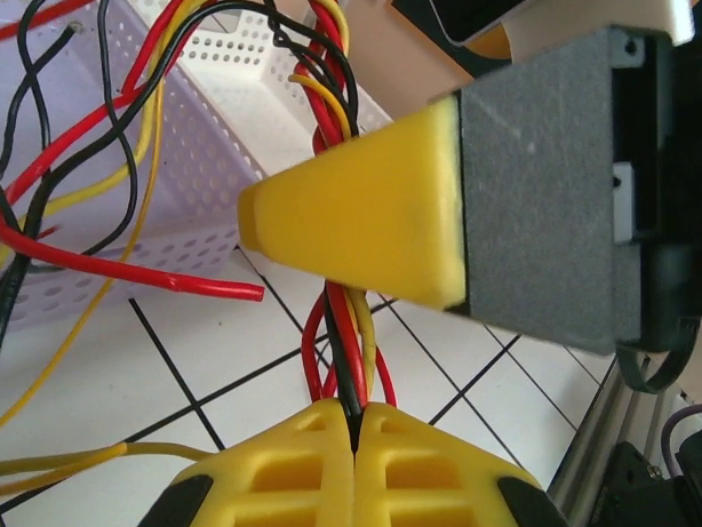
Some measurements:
**Question:** how far apart the surface at (414, 310) and the surface at (297, 345)
A rough figure will do.
**Answer:** 0.14 m.

**Question:** How much more distant from the viewpoint is the surface at (232, 71) than the surface at (332, 460)? A rough figure will do.
**Answer:** 0.45 m.

**Question:** Give me the range from the camera to the surface at (369, 216). A rough figure will do.
**Answer:** 0.08 m.

**Question:** The surface at (297, 345) and the surface at (128, 380): which one is nearer to the camera?
**Answer:** The surface at (128, 380).

